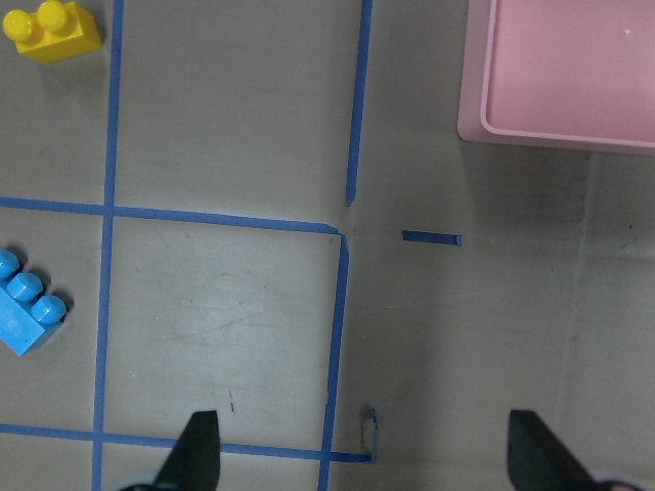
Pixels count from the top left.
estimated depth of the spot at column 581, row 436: 49.8 cm
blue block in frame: yes
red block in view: no
